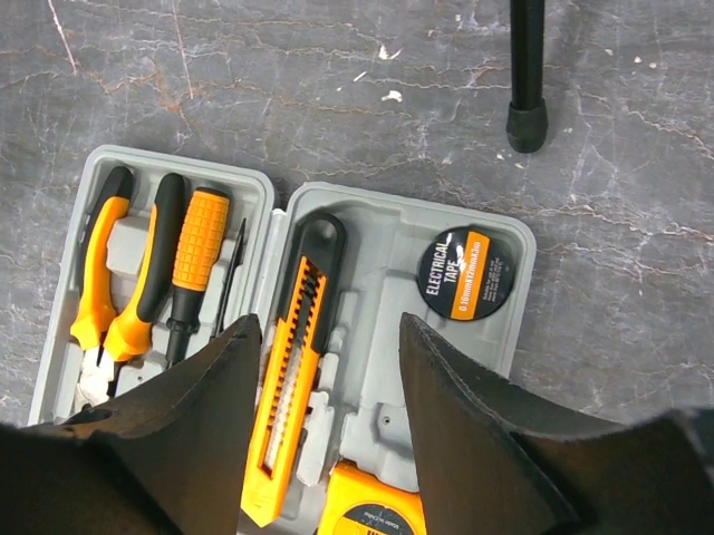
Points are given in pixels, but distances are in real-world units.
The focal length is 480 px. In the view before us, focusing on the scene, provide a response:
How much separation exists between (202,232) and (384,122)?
0.114m

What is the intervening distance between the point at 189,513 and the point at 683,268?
9.43 inches

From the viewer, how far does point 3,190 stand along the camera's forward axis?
310mm

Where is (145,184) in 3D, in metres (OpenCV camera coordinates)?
(-0.123, -0.048, 0.274)

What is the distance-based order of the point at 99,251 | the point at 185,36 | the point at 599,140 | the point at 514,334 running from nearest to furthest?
the point at 514,334 → the point at 599,140 → the point at 99,251 → the point at 185,36

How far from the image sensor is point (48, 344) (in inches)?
10.53

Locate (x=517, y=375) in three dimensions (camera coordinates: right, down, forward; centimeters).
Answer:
(7.9, 5.3, 24.1)

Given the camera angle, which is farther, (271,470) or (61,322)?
(61,322)

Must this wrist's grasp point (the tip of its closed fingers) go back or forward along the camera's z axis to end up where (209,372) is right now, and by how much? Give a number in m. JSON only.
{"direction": "back", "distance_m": 0.055}

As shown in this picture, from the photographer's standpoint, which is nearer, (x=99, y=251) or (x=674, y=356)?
(x=674, y=356)

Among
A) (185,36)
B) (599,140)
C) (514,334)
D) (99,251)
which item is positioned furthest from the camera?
(185,36)

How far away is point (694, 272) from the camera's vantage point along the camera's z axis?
0.750ft

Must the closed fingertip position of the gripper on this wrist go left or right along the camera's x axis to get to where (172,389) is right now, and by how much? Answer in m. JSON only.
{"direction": "left", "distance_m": 0.025}

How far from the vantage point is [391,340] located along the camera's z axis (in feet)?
0.773

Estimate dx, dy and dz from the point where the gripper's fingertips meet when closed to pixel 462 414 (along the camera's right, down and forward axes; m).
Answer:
(0.025, 0.006, -0.071)

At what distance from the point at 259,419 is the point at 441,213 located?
0.136 meters

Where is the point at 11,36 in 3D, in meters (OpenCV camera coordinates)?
(-0.236, -0.158, 0.316)

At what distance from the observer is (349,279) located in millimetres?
257

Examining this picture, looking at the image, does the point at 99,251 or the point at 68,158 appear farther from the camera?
the point at 68,158

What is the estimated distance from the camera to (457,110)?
254 millimetres

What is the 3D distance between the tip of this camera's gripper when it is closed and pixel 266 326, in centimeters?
10.2

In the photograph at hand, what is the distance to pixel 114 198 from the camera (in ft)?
0.869

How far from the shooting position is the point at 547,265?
241 millimetres

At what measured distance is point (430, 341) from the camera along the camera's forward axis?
116 millimetres

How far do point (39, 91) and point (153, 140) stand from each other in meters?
0.097

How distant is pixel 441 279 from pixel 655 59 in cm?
14.7

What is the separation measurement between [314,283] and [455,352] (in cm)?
13.8
